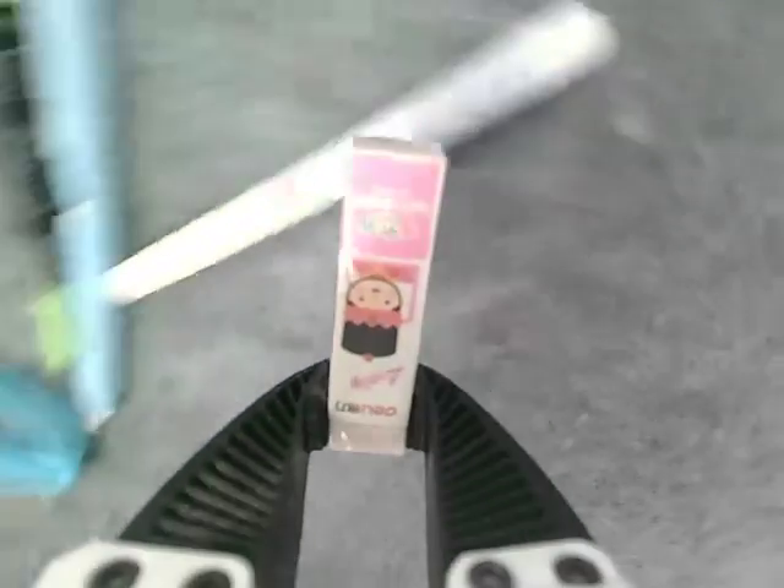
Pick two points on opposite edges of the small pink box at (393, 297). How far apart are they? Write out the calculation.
Actual size ≈ 1.7 cm
Endpoints: (337, 290), (424, 302)
Size in pixels = √((424 − 337)² + (302 − 290)²) = 88 px
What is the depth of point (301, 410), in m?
0.111
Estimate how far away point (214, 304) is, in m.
0.165
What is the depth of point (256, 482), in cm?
9.2
